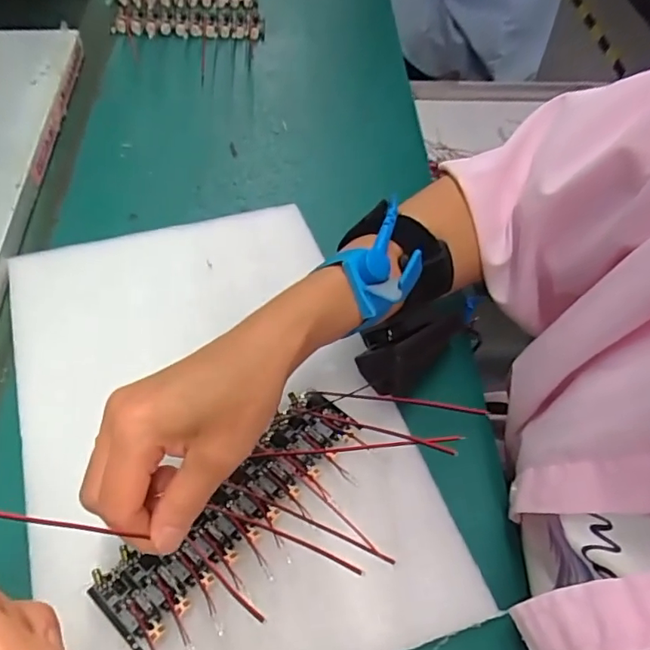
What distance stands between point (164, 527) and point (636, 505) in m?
0.198

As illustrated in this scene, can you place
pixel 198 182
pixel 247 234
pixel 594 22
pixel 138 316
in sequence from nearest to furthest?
pixel 138 316 → pixel 247 234 → pixel 198 182 → pixel 594 22

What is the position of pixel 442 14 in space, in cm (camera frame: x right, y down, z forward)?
(21.1, -56.5, 106.0)

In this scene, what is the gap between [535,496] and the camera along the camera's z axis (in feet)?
0.882

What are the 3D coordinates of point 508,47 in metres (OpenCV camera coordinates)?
(0.346, -0.527, 1.110)

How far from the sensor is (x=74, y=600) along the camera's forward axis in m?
0.248

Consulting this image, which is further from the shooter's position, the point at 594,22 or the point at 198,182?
the point at 594,22

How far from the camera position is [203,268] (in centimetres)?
39.4

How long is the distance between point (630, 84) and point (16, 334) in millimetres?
369

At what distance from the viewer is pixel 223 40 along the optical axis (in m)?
0.597

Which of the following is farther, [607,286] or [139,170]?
[139,170]

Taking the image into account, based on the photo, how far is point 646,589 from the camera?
0.210 metres

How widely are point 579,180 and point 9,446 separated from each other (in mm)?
346

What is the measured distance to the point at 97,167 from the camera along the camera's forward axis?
0.465 metres

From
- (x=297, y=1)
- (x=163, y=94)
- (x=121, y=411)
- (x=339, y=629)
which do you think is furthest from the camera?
(x=297, y=1)

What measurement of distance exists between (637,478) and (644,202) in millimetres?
122

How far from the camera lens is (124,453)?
0.660ft

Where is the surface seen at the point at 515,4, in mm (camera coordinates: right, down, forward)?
(330, -560, 1029)

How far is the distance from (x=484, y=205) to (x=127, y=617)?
0.281 m

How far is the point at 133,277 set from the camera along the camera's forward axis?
0.384 meters

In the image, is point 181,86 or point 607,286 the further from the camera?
point 181,86

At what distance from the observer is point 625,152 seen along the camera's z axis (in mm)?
261
